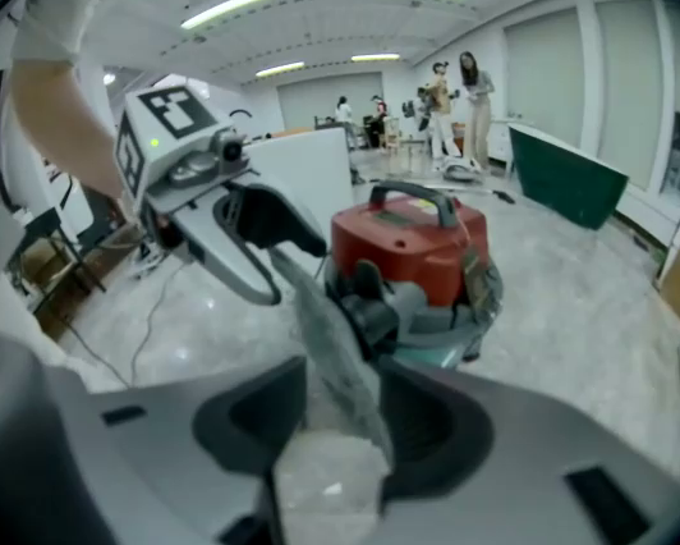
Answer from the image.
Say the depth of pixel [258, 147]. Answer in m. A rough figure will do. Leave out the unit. 0.53
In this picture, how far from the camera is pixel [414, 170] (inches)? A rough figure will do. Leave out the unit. 89
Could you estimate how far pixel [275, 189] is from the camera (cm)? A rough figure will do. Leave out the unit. 16
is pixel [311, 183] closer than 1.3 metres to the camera yes
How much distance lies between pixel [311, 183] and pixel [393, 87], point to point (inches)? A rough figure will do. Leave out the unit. 221
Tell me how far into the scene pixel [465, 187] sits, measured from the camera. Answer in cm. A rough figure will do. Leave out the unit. 158
